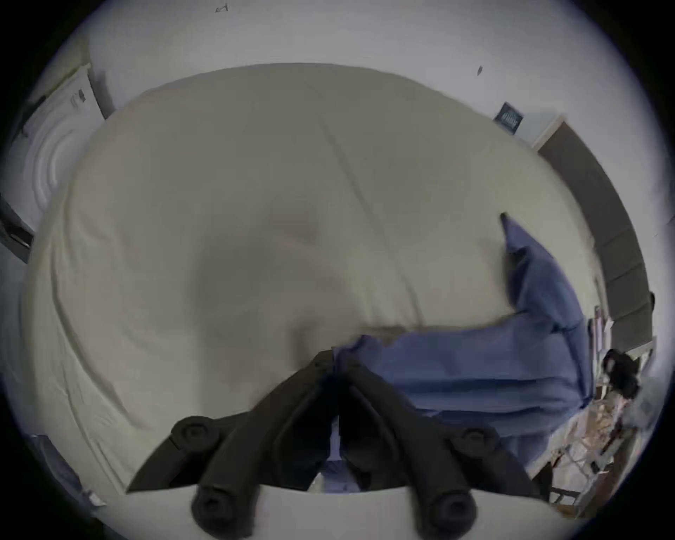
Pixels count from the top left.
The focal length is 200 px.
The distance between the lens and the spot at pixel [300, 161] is 18.5 cm.
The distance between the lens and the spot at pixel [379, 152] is 21.3 cm.
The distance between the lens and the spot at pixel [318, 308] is 13.6 cm.
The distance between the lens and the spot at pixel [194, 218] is 14.4 cm.
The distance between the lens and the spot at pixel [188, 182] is 15.7 cm.
